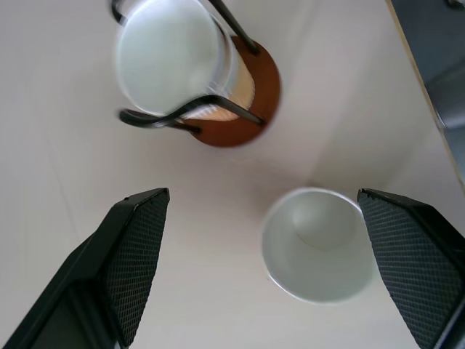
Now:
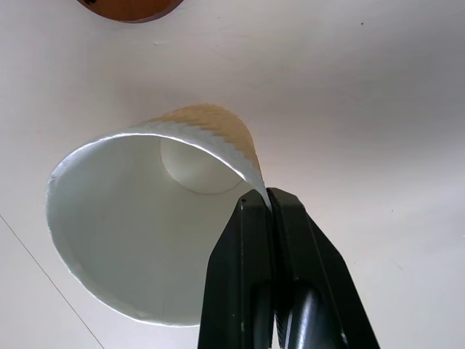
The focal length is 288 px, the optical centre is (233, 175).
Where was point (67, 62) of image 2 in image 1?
[163, 162]
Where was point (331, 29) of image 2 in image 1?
[350, 168]
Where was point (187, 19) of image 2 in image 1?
[251, 147]
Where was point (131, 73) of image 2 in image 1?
[205, 175]
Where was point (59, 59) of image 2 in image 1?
[158, 159]
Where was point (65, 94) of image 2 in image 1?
[155, 181]
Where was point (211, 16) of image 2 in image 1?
[268, 148]
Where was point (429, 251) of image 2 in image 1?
out of view
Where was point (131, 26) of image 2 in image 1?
[213, 146]
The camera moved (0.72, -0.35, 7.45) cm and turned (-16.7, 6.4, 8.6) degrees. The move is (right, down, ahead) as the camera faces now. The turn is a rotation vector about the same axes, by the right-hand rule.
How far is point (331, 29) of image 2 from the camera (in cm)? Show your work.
Same point in image 1: (350, 168)
Lens distortion: small
Corrected for the turn = (350, 168) rotated by (16.7, -6.4, -8.6) degrees = (311, 67)
Shift in y = 67 - 29 = 38 px
Pixels from centre = 67 - 175 = -108 px
Depth = (focal length · move down - pixels from centre · move ahead) / shift = (288 · (-0.35) - (-108) · 7.45) / 38 = (-100.8 - (-804.6)) / 38 = 703.8 / 38 = 18.5 cm
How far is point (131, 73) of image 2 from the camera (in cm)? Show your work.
Same point in image 1: (205, 175)
Lens distortion: small
Corrected for the turn = (205, 175) rotated by (16.7, -6.4, -8.6) degrees = (164, 95)
Shift in x = 164 - 131 = 33 px
Pixels from centre = 164 - 233 = -69 px
Depth = (focal length · move right - pixels from centre · move ahead) / shift = (288 · 0.72 - (-69) · 7.45) / 33 = (207.36 - (-514.05)) / 33 = 721.41 / 33 = 21.9 cm
